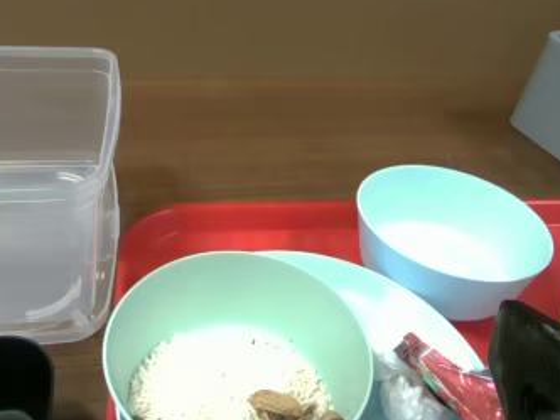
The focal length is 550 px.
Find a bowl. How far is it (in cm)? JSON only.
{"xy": [454, 236], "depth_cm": 39.5}
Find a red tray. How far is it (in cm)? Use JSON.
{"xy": [199, 226], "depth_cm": 38.6}
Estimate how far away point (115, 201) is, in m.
0.399
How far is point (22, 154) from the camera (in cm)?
43.4
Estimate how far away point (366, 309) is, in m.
0.325
